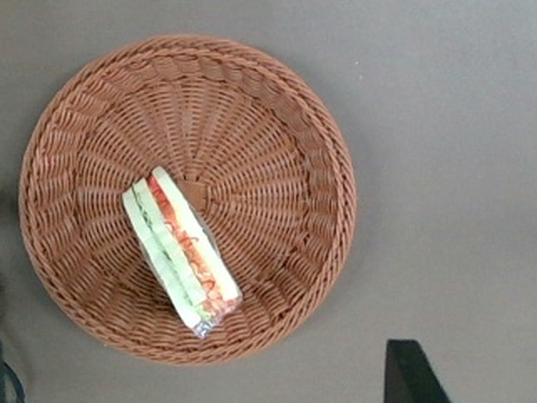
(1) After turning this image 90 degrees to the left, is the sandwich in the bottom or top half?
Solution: bottom
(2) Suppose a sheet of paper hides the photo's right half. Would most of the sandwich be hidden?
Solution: no
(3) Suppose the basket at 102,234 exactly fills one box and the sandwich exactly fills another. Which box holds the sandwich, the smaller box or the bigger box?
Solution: the smaller box
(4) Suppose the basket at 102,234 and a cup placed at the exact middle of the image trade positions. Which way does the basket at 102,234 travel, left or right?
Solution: right
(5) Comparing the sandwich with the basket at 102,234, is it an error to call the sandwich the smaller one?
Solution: no
